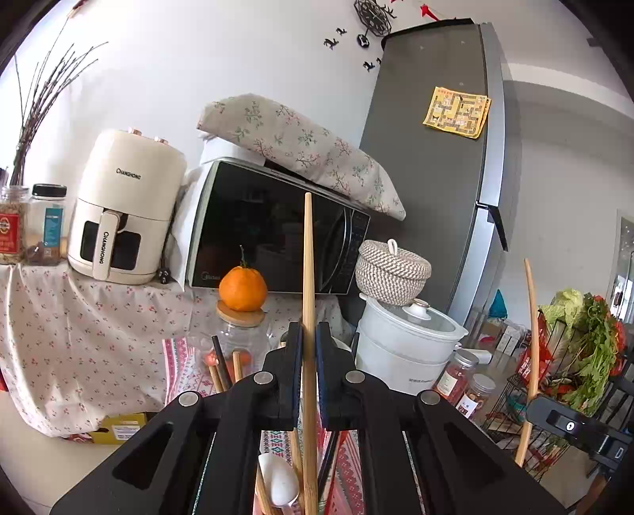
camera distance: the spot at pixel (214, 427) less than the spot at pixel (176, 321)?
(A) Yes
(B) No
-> (A) Yes
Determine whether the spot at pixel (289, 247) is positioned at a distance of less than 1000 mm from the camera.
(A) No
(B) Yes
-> (B) Yes
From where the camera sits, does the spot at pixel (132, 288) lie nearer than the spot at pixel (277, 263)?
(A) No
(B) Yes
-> (B) Yes
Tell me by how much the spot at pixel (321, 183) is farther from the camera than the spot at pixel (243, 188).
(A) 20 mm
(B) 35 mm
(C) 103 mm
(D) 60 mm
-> (C) 103 mm
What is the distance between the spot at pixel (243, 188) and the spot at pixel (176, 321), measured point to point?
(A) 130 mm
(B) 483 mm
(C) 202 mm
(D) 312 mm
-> (D) 312 mm
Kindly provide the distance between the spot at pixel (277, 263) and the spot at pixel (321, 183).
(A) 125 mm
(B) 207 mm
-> (B) 207 mm
